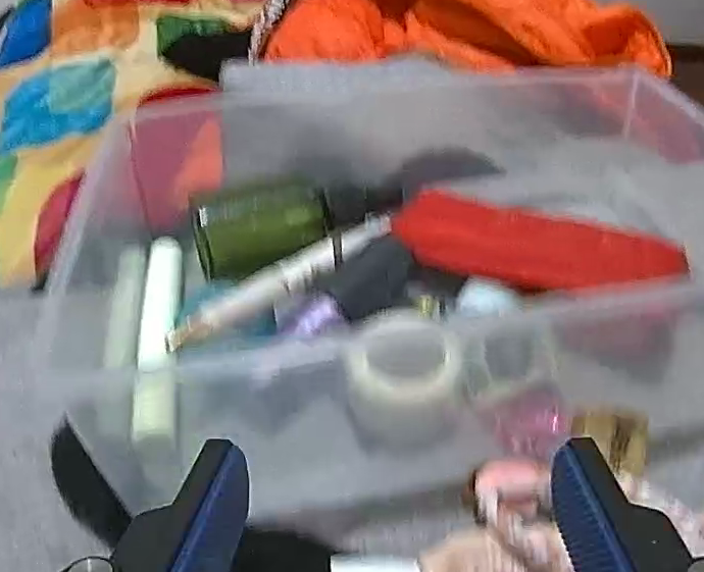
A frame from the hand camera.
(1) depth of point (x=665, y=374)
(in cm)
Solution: 17.9 centimeters.
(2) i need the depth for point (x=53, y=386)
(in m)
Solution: 0.136 meters.
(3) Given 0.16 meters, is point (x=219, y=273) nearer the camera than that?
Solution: No.
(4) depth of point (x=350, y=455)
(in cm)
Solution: 17.3 centimeters.
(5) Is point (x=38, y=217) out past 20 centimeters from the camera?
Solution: Yes.
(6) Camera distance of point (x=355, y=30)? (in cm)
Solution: 48.6 centimeters.
